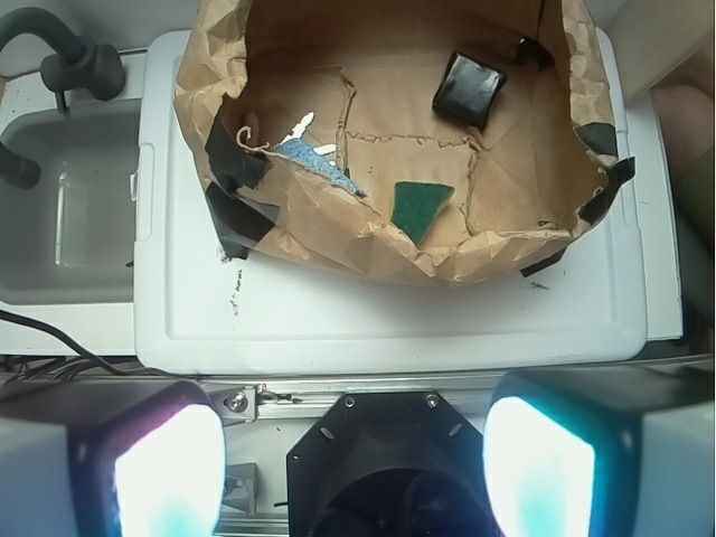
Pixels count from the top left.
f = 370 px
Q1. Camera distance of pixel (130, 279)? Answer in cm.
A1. 30.9 centimetres, roughly.

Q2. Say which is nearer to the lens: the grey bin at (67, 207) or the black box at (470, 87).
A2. That would be the black box.

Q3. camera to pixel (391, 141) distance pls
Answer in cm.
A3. 30.1 centimetres, roughly.

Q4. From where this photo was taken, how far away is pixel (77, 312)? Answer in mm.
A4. That's 300 millimetres.

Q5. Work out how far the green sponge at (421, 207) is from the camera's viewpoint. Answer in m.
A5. The camera is 0.271 metres from the green sponge at (421, 207).

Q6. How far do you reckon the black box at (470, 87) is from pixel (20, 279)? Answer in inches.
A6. roughly 16.3 inches

